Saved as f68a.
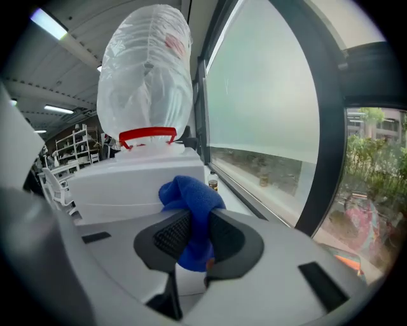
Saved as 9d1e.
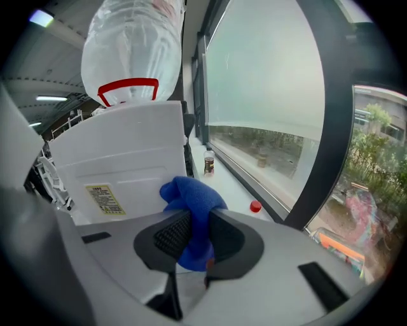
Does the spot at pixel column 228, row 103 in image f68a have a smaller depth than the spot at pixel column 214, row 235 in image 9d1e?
No.
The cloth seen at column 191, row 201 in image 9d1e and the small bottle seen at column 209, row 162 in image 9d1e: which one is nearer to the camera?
The cloth.
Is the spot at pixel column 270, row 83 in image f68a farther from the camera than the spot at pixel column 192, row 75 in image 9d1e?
No.
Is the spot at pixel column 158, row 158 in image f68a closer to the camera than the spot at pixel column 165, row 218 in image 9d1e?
No.
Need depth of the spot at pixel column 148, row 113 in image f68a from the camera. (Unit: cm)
13.7 cm.
